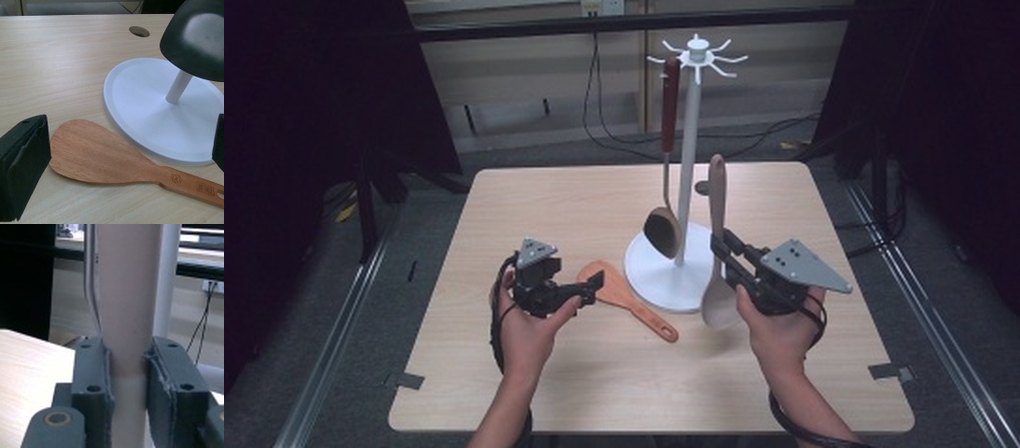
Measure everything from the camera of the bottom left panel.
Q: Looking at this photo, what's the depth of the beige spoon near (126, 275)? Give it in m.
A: About 0.086 m.
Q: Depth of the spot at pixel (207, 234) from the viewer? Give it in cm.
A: About 168.4 cm.
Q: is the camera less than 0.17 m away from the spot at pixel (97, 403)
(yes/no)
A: Yes.
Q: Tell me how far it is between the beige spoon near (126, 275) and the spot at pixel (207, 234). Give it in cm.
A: About 173.2 cm.
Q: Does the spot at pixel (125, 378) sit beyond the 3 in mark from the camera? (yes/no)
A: Yes.
